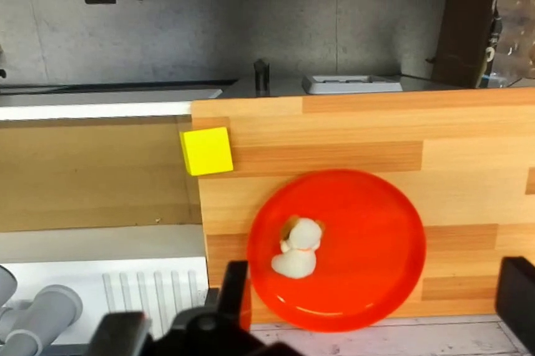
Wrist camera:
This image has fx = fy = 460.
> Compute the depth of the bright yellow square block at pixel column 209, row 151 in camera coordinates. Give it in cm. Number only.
42.4
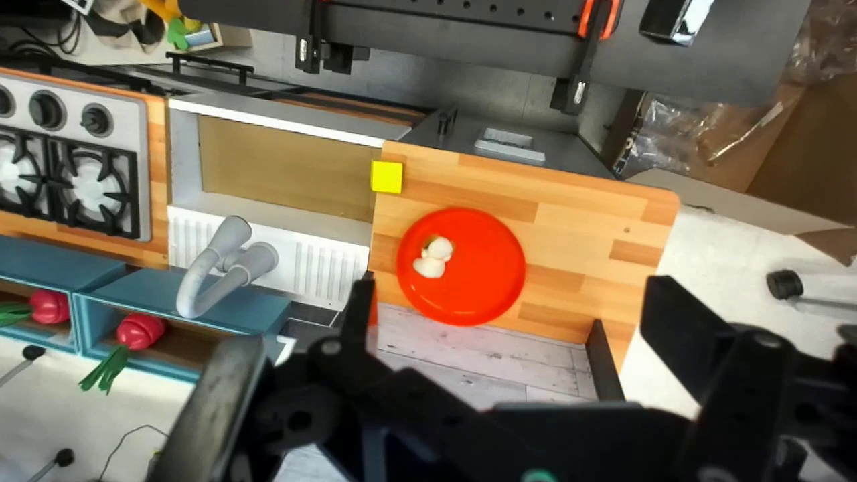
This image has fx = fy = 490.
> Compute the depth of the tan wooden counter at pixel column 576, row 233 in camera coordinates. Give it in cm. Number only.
66.7
